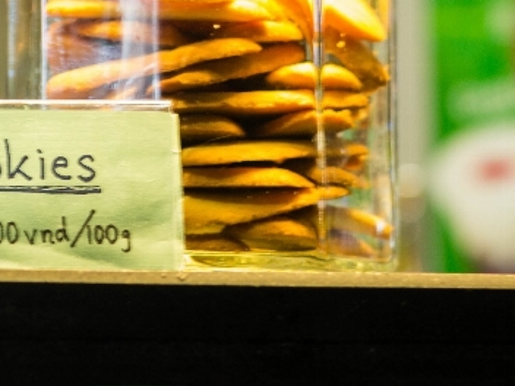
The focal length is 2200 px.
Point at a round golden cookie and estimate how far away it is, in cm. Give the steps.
Pixel: (231, 67)
Endpoints: (160, 86), (303, 50)
Size in pixels = sqrt((303 - 160)^2 + (86 - 50)^2) = 147 px
Real size ≈ 5.8 cm
Depth = focal length * real size / size in pixels = 2200 * 5.8 / 147 = 86.8 cm
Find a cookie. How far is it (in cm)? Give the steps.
Pixel: (144, 66)
Endpoints: (47, 88), (258, 44)
Size in pixels = sqrt((258 - 47)^2 + (88 - 44)^2) = 216 px
Real size ≈ 8.5 cm
Depth = focal length * real size / size in pixels = 2200 * 8.5 / 216 = 86.6 cm
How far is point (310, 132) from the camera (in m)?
0.870
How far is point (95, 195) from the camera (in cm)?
81.2
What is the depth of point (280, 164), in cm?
85.9
